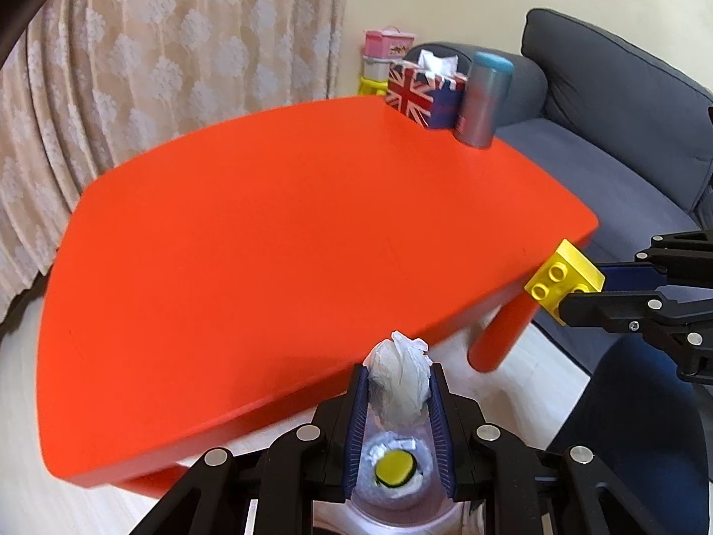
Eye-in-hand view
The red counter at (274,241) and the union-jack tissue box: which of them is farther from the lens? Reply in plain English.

Of the red counter and the union-jack tissue box, the one sitting further away is the union-jack tissue box.

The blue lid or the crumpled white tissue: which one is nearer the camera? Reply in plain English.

The nearer to the camera, of the blue lid and the crumpled white tissue, is the crumpled white tissue.

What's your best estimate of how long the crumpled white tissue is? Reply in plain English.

In real life, the crumpled white tissue is about 1.4 inches long.

